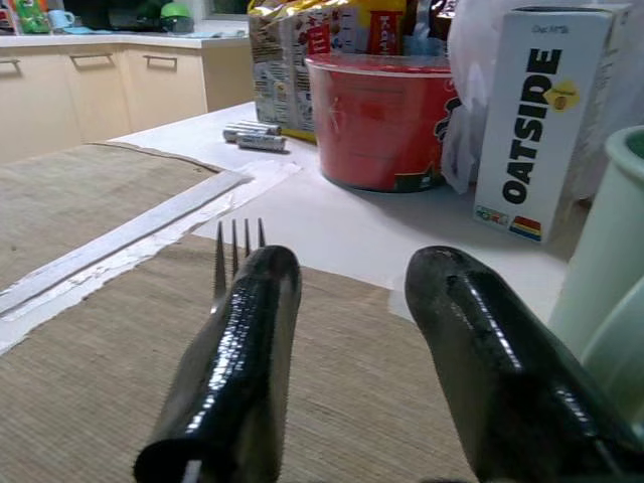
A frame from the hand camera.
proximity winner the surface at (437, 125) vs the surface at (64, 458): The surface at (64, 458).
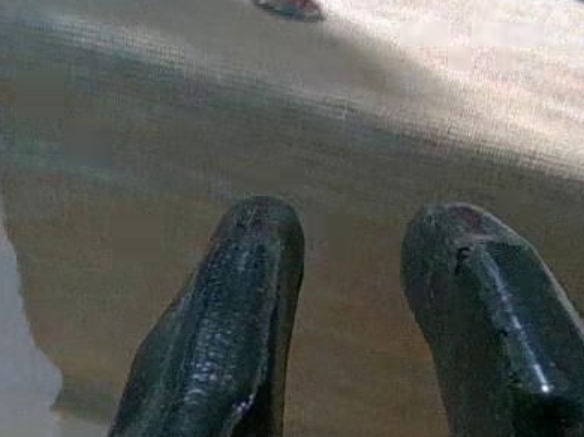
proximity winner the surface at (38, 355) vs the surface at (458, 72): The surface at (458, 72).
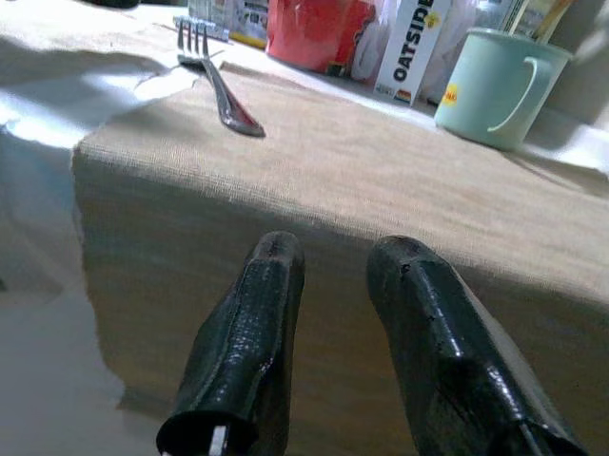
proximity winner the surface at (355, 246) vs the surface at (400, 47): The surface at (355, 246).
